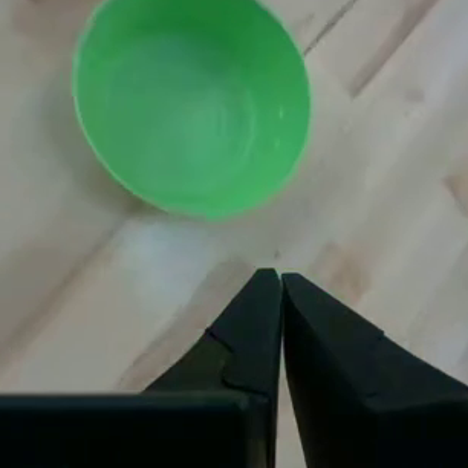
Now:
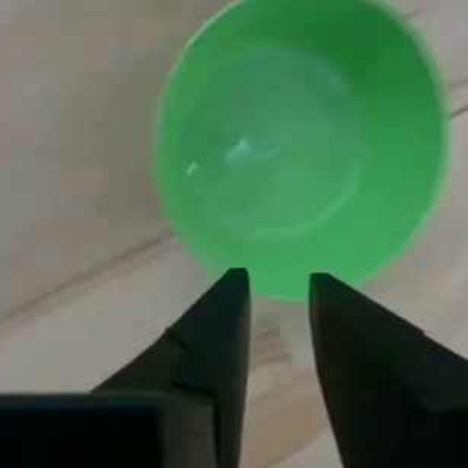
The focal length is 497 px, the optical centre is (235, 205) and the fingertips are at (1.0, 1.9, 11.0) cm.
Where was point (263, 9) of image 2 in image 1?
[129, 8]
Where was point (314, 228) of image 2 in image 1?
[240, 168]
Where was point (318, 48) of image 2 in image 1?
[185, 30]
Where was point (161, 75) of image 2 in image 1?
[72, 88]
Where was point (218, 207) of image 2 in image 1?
[159, 174]
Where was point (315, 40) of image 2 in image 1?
[180, 24]
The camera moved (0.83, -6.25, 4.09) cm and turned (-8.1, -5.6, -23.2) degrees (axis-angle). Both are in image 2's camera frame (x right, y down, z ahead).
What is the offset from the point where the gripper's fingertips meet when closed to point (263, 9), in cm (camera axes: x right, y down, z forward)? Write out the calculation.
Same point in image 1: (129, 8)
Lens distortion: small
Without the rotation = (129, 8) rotated by (8.1, 5.6, 23.2) degrees = (278, -93)
Disparity in y = -93 − 9 = -102 px
Pixels from centre = -93 − 205 = -298 px
Depth = (focal length × move down − pixels from centre × move ahead) ÷ disparity = (497 × (-6.25) − (-298) × 4.09) ÷ (-102) = (-3106.25 − (-1218.82)) ÷ (-102) = -1887.43 ÷ (-102) = 18.5 cm
Right of the camera = (x − centre x) × depth ÷ focal length = (263 − 235) × 18.5 ÷ 497 = 1.0 cm
Down from the camera = (y − centre y) × depth ÷ focal length = (9 − 205) × 18.5 ÷ 497 = -7.3 cm
Offset = (right, down, depth) − fingertips = (1.0, -7.3, 18.5) − (1.0, 1.9, 11.0) = (0.0, -9.2, 7.5) cm
Between the fingers? no
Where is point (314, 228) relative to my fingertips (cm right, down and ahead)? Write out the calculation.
Same point in image 1: (240, 168)
Lens distortion: small
Without the rotation = (240, 168) rotated by (8.1, 5.6, 23.2) degrees = (317, 113)
Disparity in y = 113 − 228 = -115 px
Pixels from centre = 113 − 205 = -92 px
Depth = (focal length × move down − pixels from centre × move ahead) ÷ disparity = (497 × (-6.25) − (-92) × 4.09) ÷ (-115) = (-3106.25 − (-376.28)) ÷ (-115) = -2729.97 ÷ (-115) = 23.7 cm
Right of the camera = (x − centre x) × depth ÷ focal length = (314 − 235) × 23.7 ÷ 497 = 3.8 cm
Down from the camera = (y − centre y) × depth ÷ focal length = (228 − 205) × 23.7 ÷ 497 = 1.1 cm
Offset = (right, down, depth) − fingertips = (3.8, 1.1, 23.7) − (1.0, 1.9, 11.0) = (2.8, -0.8, 12.7) cm
Between the fingers? no
